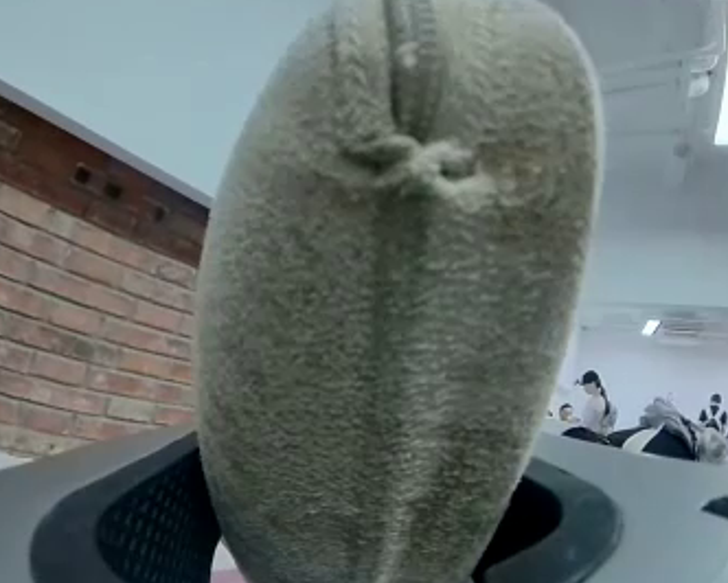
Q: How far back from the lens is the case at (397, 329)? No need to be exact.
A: 57 mm
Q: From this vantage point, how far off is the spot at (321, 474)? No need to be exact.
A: 65 mm
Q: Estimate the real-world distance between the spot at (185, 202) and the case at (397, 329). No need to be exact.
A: 825 mm
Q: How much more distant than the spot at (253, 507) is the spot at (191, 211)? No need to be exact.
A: 664 mm
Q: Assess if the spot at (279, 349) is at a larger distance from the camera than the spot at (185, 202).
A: no
